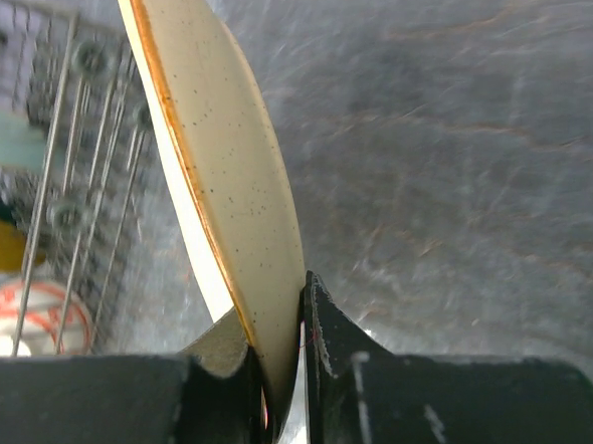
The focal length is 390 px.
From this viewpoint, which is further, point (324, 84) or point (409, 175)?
point (324, 84)

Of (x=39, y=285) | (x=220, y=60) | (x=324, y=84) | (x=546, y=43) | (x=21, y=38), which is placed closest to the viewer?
(x=220, y=60)

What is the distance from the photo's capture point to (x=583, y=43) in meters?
0.17

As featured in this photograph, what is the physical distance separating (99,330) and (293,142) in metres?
0.32

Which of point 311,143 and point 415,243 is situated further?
point 311,143

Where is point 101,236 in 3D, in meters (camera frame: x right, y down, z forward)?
(-0.221, 0.016, 0.438)

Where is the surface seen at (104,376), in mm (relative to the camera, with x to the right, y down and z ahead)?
(-16, 13, 33)

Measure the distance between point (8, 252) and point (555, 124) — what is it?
0.56 metres

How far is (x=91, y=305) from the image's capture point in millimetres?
441

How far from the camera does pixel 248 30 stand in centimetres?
30.3

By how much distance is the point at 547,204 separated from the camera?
18.2 centimetres

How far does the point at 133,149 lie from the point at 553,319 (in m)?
0.38

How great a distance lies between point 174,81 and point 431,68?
179mm

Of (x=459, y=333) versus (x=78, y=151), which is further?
(x=78, y=151)

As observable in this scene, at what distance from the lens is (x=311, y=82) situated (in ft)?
0.87

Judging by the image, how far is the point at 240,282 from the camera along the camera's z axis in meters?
0.08

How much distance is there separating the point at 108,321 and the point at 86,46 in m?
0.29

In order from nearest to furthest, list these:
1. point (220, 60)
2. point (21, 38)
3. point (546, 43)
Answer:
point (220, 60)
point (546, 43)
point (21, 38)

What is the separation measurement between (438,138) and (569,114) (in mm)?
59

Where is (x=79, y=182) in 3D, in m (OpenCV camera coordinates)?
(-0.264, -0.048, 0.473)

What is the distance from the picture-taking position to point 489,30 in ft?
0.65

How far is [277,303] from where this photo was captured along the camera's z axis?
100 mm

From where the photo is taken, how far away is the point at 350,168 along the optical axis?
0.25m
